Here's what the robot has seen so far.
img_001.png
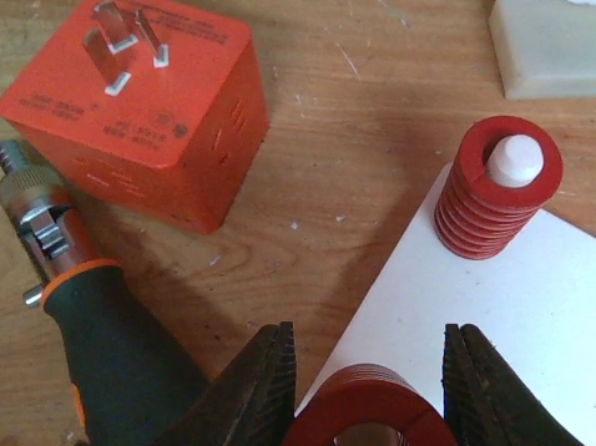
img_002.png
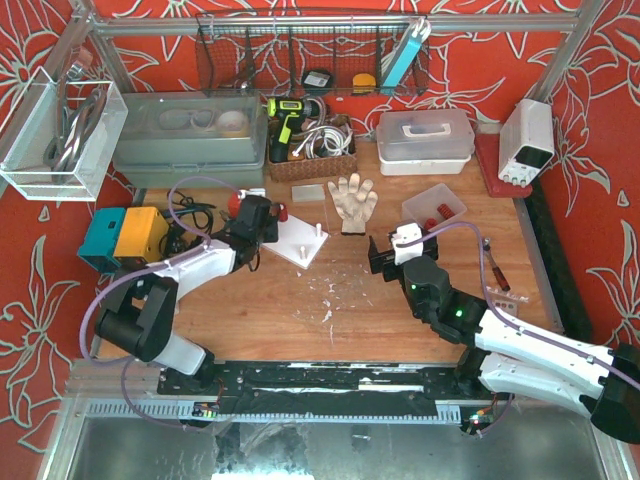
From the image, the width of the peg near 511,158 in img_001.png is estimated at 1.3 cm.
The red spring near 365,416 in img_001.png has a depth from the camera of 7.6 cm.
